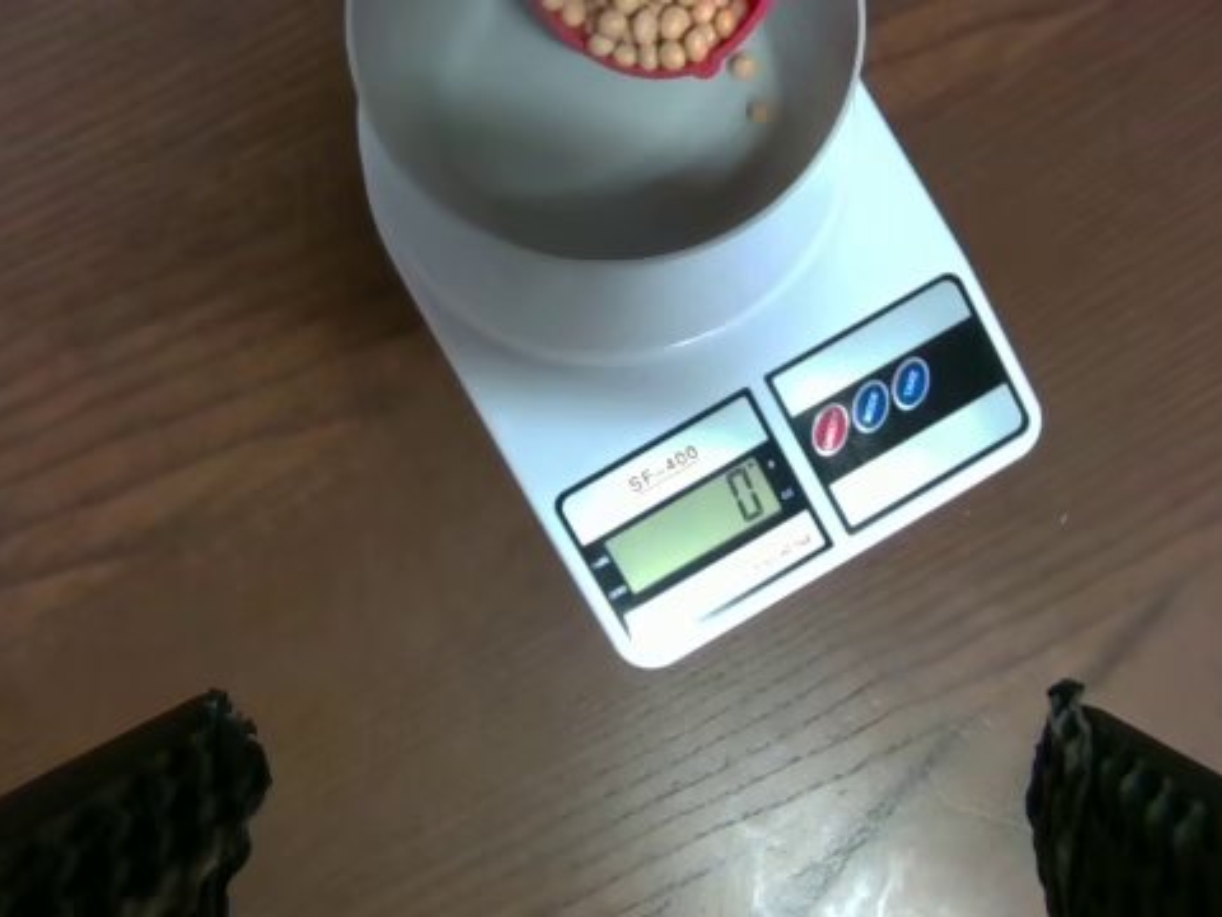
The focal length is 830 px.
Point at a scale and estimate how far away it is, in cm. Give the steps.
Position in the image: (833, 485)
Edges: (480, 411), (912, 168)
Span in the image = sqrt((912 - 480)^2 + (411 - 168)^2) = 496 px
True span: about 15.2 cm
Depth = focal length * true span / span in the image = 830 * 15.2 / 496 = 25.4 cm
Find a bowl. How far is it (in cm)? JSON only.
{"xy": [591, 207], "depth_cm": 22.8}
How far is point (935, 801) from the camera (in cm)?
26.8
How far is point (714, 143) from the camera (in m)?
0.225
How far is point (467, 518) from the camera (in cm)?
26.7
